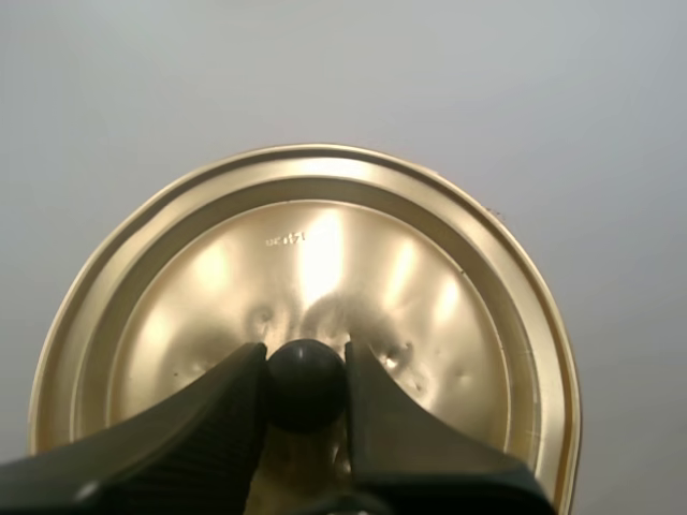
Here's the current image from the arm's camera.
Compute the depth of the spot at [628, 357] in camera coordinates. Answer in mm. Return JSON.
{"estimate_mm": 263}
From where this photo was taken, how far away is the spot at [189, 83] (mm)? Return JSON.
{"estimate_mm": 291}
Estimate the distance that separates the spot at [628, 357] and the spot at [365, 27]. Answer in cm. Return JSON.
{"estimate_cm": 28.8}
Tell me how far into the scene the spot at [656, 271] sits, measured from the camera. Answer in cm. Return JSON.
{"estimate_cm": 27.1}
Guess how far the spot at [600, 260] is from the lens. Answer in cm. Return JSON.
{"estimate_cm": 27.2}
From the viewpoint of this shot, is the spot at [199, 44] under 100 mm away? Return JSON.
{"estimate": false}
